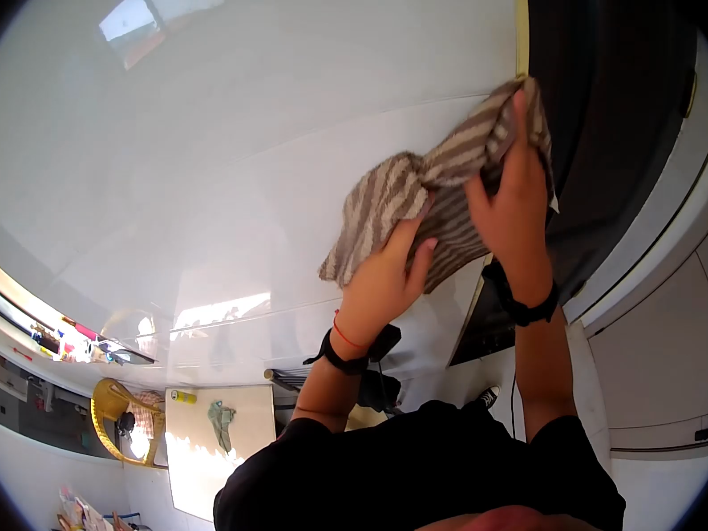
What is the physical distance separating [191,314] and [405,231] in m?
1.498

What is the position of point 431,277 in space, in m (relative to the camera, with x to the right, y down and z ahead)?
(0.118, 0.019, 0.402)

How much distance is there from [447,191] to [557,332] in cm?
21.6

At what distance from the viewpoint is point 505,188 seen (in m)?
0.206

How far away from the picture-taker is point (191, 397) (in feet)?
3.703

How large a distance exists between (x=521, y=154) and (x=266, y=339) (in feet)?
4.299

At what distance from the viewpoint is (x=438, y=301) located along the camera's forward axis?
1.464m

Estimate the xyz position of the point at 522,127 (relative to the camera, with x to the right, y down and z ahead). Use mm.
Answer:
(140, -114, 173)

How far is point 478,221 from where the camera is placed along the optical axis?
23.7 cm

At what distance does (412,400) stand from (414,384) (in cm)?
9.7

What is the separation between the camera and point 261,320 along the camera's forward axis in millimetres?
1329

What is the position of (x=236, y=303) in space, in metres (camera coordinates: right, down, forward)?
(-0.682, 0.224, 1.469)

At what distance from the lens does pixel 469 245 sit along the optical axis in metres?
0.367

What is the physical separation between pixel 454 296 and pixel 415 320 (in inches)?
9.96

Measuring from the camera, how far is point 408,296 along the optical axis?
11.02 inches

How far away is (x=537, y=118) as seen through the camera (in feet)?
0.565

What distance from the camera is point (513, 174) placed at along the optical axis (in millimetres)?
196
